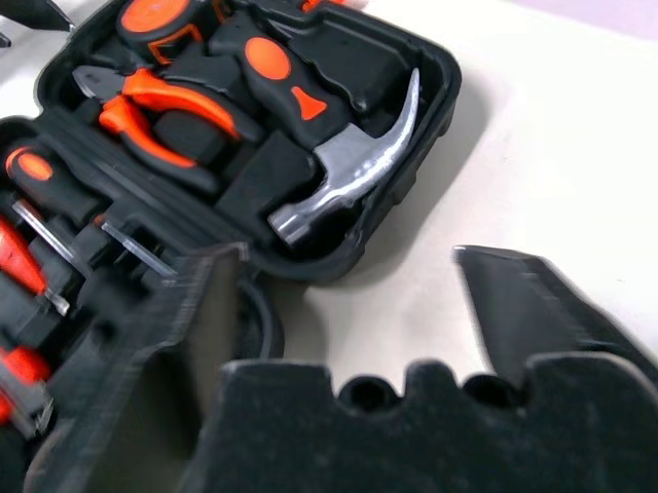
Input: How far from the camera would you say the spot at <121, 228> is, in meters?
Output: Depth: 0.206 meters.
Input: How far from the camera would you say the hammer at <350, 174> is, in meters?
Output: Depth: 0.187 meters.
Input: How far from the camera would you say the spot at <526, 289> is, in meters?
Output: Depth: 0.079 meters.
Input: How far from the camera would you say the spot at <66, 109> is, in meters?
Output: Depth: 0.250 meters.
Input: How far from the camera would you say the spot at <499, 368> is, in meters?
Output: Depth: 0.094 meters.
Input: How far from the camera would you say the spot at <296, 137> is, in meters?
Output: Depth: 0.205 meters.
